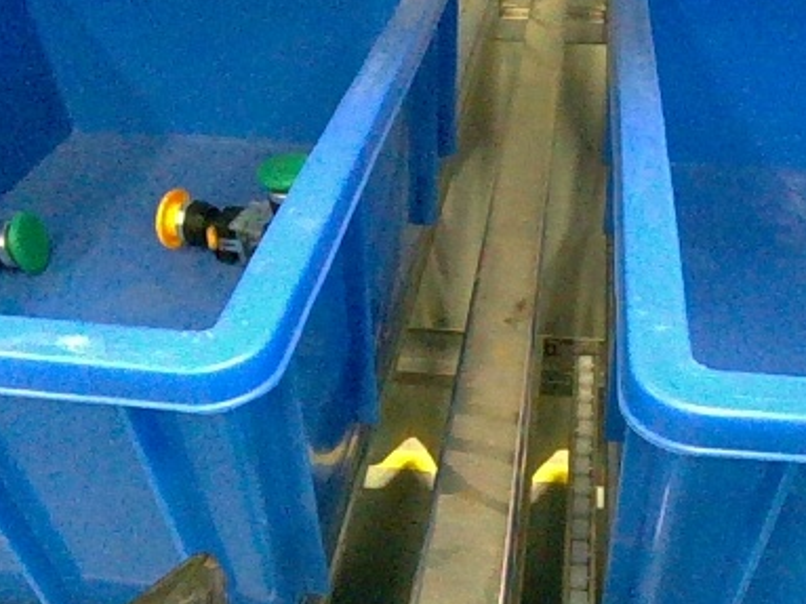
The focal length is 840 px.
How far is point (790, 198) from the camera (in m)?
0.626
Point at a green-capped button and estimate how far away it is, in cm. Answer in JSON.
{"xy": [26, 232], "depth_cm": 52.3}
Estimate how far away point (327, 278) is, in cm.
28.8
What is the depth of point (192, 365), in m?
0.215
